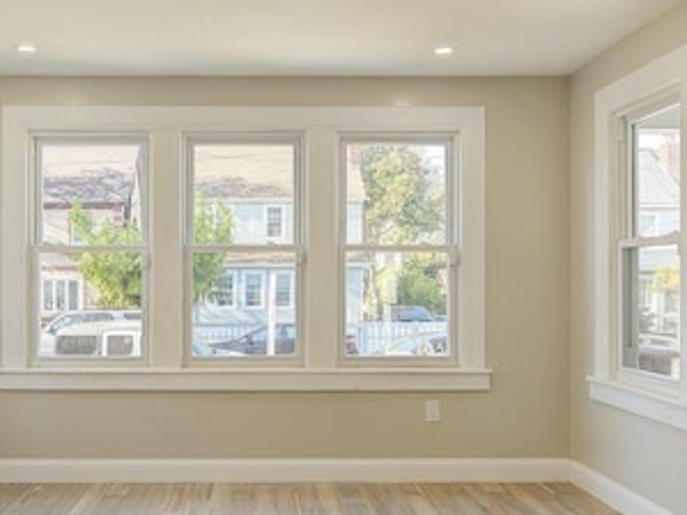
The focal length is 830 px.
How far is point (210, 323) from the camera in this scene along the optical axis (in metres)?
5.09

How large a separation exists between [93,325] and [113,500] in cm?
111

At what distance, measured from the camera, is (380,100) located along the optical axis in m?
5.15

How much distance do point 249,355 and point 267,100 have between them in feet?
5.15

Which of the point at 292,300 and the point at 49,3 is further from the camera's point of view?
the point at 292,300

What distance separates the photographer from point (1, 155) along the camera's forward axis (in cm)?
481

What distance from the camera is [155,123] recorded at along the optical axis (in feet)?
16.3

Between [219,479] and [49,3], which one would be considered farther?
[219,479]

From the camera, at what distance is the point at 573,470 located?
519 cm

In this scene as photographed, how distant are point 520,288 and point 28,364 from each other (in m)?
3.05

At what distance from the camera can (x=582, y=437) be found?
16.8 ft

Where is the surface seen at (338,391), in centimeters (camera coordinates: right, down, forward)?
(-4, 82, 505)

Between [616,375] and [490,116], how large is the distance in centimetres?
169

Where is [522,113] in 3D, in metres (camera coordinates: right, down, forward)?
(1.07, -0.87, 5.27)

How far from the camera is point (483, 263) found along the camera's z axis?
5225 mm

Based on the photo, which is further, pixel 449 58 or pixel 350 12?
pixel 449 58

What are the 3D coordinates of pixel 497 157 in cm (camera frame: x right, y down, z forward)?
(91, -61, 523)

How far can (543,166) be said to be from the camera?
208 inches

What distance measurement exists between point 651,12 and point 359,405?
8.57 ft

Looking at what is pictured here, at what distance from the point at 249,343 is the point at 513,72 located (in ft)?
7.47

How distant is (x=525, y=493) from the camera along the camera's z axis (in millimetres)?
4915
